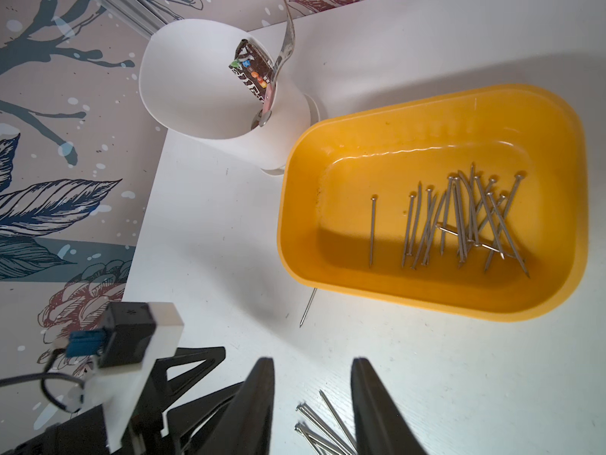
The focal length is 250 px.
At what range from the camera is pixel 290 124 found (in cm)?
28.9

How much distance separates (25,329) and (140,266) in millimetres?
229

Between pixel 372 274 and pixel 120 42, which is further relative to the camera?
pixel 120 42

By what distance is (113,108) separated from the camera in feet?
1.762

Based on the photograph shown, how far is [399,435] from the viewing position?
0.197ft

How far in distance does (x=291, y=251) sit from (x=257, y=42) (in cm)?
20.7

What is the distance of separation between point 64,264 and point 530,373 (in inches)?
29.55

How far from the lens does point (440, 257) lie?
249 mm

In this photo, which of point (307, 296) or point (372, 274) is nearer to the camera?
point (372, 274)

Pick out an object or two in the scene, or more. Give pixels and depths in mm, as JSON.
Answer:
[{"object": "wrapper", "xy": [254, 75], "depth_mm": 293}, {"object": "white cup", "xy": [202, 78], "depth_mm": 296}]

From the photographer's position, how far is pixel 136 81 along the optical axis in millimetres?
556

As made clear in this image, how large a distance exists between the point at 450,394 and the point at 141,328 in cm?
26.2

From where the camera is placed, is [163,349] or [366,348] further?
[366,348]

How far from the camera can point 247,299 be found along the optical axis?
1.235ft

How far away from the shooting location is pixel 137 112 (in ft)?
1.868

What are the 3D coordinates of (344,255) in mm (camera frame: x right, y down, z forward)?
(50, 31, 304)

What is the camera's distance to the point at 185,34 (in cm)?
26.5

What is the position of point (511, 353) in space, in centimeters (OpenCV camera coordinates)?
(17.7, 10.0, 21.3)
